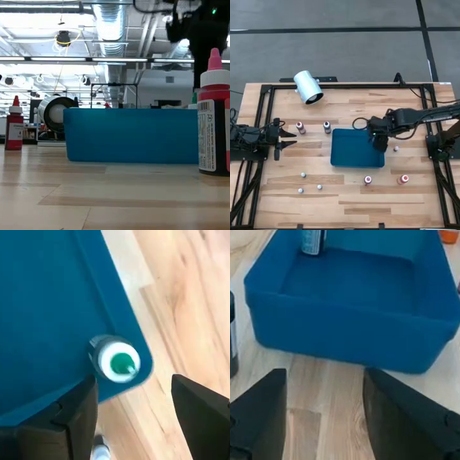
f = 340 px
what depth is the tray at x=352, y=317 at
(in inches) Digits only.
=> 11.0
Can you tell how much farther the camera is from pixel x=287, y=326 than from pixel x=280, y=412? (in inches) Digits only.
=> 8.2
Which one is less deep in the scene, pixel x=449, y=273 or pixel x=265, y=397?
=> pixel x=265, y=397
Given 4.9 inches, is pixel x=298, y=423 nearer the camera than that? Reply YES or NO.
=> NO
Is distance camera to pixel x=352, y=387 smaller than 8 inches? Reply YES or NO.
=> NO
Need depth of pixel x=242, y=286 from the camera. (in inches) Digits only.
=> 15.6
